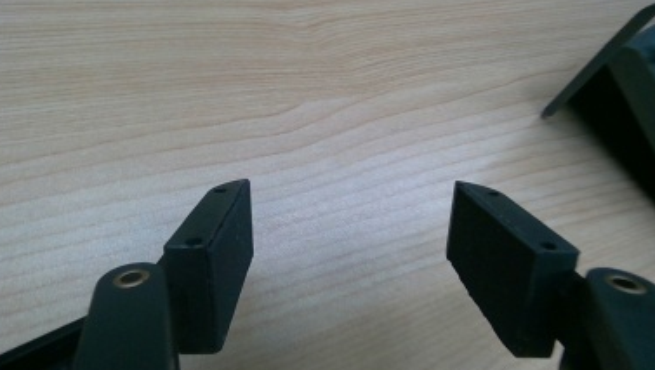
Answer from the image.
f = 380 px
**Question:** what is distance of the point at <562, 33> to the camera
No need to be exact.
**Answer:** Roughly 22 cm.

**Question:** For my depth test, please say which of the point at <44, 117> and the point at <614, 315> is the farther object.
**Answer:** That would be the point at <44, 117>.

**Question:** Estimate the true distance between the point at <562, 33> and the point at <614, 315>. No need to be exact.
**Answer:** roughly 22 cm

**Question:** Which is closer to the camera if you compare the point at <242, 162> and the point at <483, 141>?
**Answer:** Going with the point at <242, 162>.

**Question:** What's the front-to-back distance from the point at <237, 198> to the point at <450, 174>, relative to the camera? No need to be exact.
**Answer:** Something like 7 cm.

